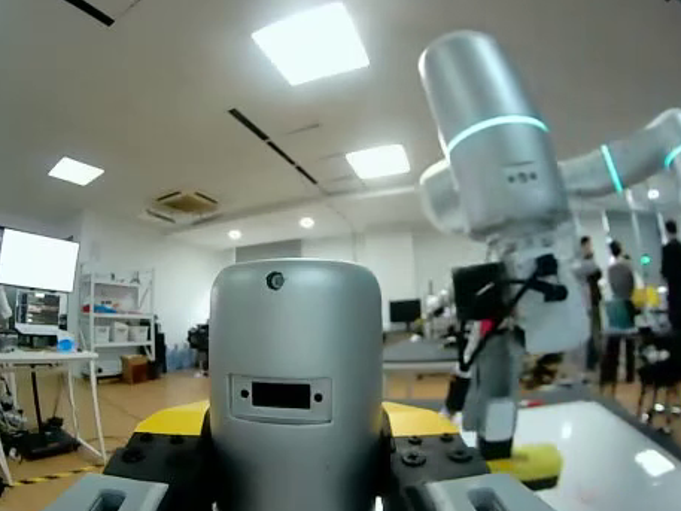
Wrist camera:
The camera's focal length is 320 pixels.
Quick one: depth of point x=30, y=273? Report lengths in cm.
125.0 cm.

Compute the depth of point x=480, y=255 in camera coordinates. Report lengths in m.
4.559 m.

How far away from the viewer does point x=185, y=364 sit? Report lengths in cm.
463.3 cm.

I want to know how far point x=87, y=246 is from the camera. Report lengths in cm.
355.2 cm.

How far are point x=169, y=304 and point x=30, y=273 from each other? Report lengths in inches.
141.2 in.

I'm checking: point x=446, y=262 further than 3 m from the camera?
Yep.

